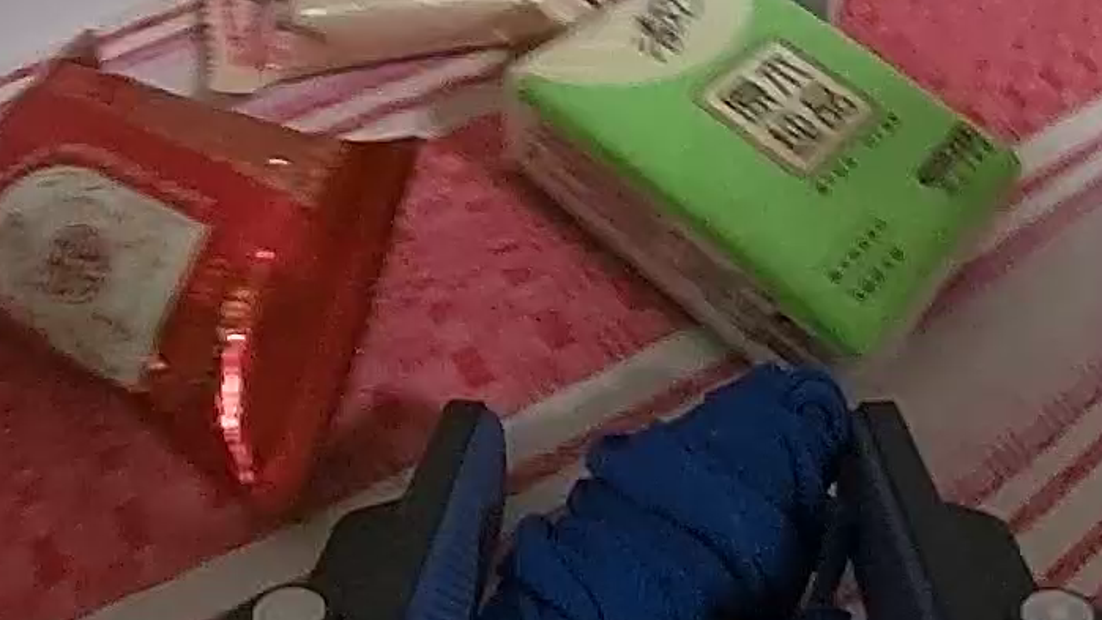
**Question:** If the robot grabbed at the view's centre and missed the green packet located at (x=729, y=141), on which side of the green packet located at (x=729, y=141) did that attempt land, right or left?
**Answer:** left

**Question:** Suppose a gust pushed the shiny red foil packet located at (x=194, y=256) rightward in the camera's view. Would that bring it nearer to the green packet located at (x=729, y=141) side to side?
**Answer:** yes

